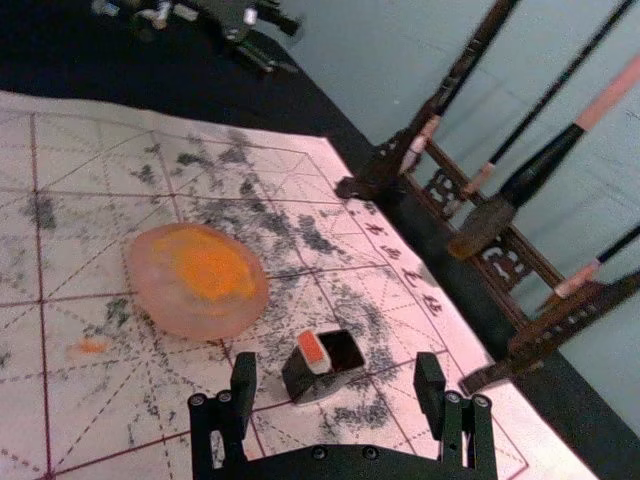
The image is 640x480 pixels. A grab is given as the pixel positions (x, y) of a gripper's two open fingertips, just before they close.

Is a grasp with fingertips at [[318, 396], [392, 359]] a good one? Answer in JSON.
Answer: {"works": false, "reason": "finger_hits_object"}

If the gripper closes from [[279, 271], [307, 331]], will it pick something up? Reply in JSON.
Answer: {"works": false, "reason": "misses"}

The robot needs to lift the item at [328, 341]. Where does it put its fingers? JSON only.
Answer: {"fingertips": [[305, 324], [338, 398]]}

